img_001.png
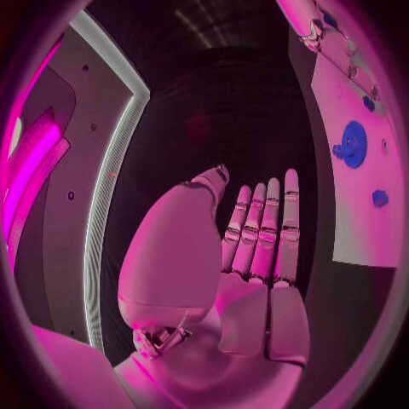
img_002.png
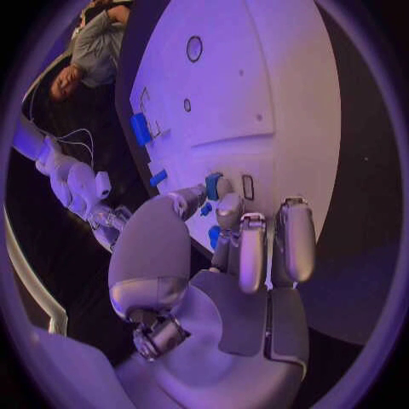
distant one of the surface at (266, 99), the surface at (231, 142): The surface at (231, 142).
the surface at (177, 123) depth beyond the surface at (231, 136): 0.04 m.
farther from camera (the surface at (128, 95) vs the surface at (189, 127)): The surface at (128, 95).
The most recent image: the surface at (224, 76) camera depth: 0.07 m.
